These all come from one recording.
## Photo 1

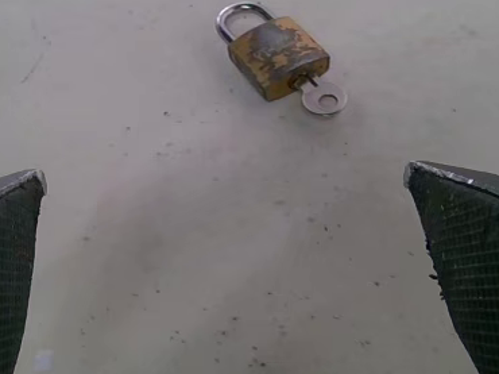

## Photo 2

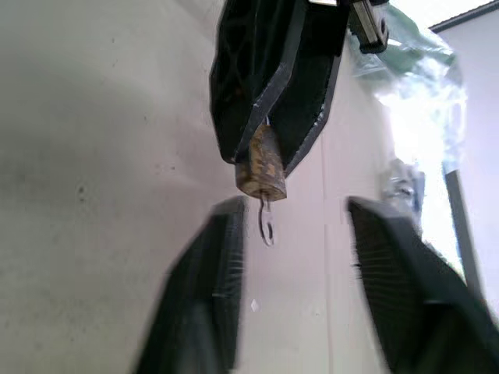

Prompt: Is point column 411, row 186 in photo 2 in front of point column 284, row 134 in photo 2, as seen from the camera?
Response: no

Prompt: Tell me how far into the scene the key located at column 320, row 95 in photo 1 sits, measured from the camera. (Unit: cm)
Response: 16.4

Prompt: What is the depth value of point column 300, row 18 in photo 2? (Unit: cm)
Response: 8.9

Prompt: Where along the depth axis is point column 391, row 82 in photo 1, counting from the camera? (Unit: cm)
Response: 16.5

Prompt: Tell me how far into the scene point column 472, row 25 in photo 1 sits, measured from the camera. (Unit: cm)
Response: 17.4

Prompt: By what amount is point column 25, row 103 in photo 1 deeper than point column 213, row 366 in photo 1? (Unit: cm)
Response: 5.2

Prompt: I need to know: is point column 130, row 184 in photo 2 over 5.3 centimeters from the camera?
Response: yes

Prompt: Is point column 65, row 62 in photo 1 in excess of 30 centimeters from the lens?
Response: no

